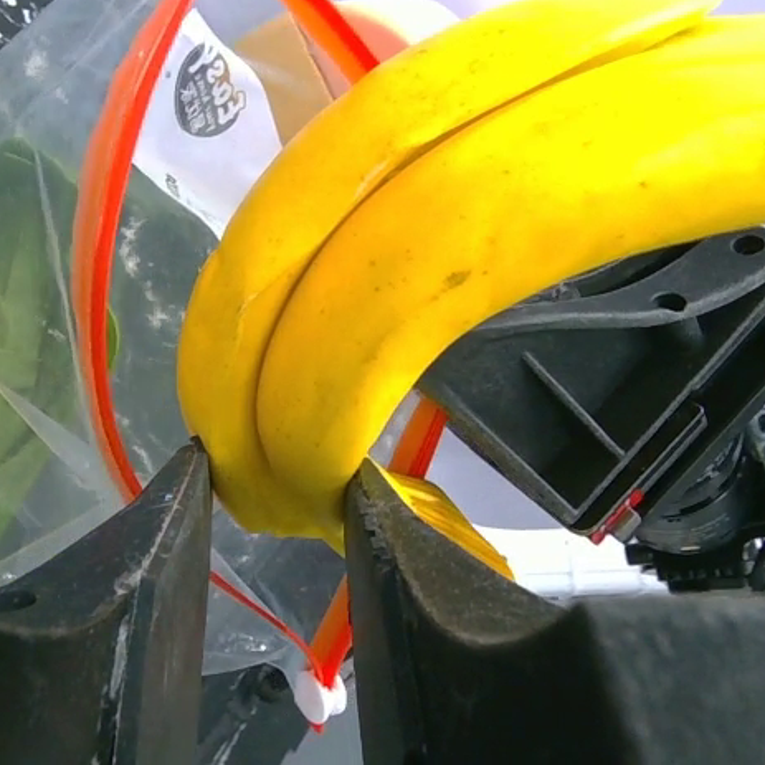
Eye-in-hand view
The left/right displacement of the banana at pixel (551,37) relative to the tool tip is 4.0 centimeters right.
The remaining forward travel before the fingers are even with the banana at pixel (551,37) is 2.2 centimeters.
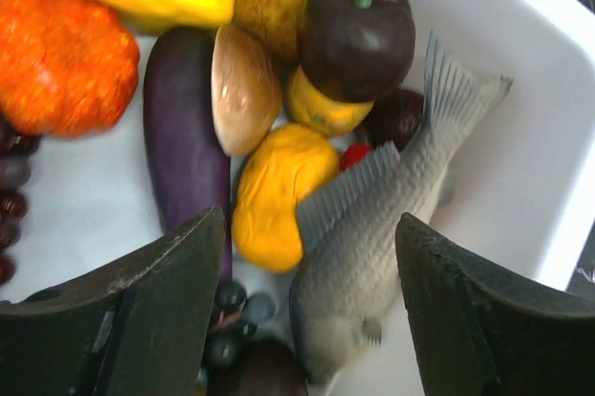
The left/right displacement of the aubergine at pixel (189,161) relative to the tool tip is 6.8 centimeters left.
The remaining forward travel before the fingers are even with the aubergine at pixel (189,161) is 7.1 centimeters.
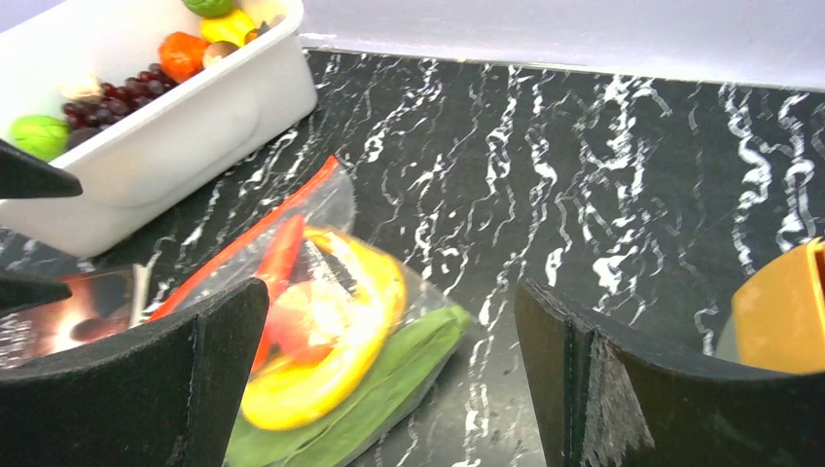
The left/right displacement of the white tub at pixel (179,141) relative to the tool tip is 25.4 centimeters left.
The remaining forward travel before the fingers are even with the white tub is 31.4 centimeters.
